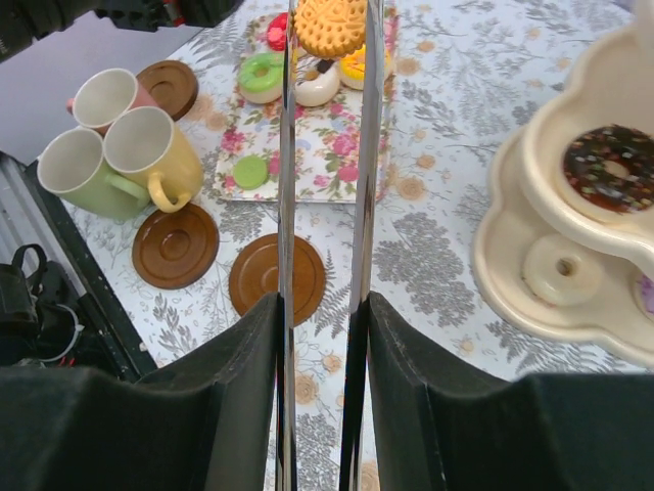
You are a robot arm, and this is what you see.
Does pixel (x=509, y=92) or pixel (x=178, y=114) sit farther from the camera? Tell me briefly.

Pixel (x=178, y=114), I'd say.

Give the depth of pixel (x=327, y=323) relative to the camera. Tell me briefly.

42.8 cm from the camera.

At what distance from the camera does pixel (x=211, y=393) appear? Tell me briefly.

About 6.1 cm.

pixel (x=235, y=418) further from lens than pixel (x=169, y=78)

No

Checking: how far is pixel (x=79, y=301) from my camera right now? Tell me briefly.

Close to 49.5 cm.

